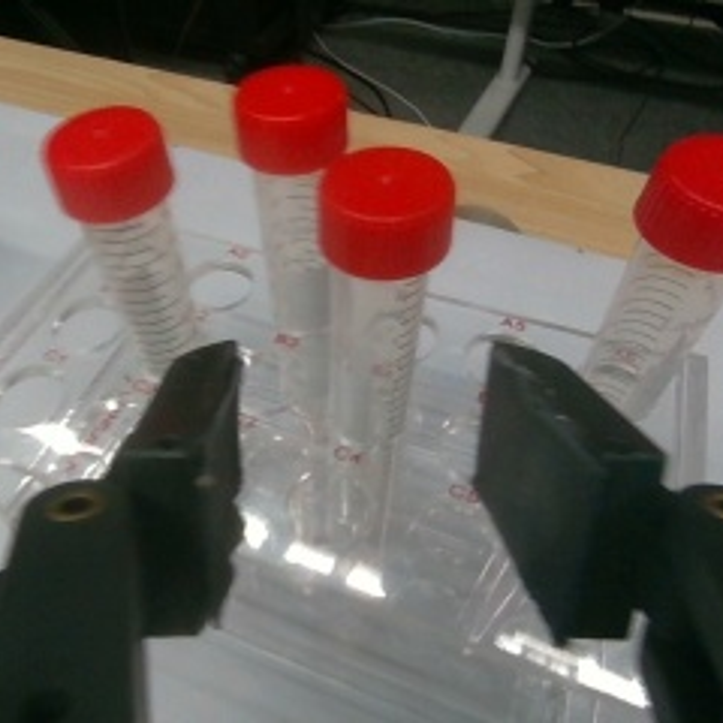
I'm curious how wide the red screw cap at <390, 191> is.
0.7 in
